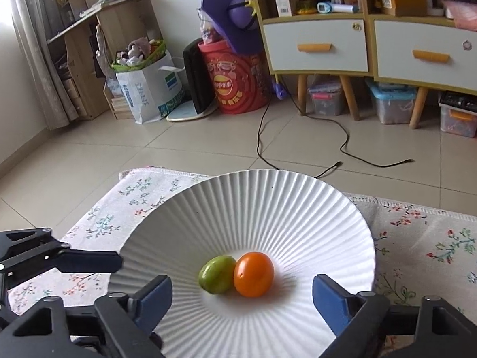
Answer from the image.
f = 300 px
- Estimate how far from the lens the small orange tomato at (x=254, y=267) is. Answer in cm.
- 22.0cm
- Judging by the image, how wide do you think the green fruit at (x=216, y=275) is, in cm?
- 2.6cm
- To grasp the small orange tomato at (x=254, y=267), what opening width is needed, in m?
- 0.030m
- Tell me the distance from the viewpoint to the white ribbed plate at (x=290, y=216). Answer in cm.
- 26.1cm
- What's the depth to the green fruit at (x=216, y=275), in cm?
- 22.8cm
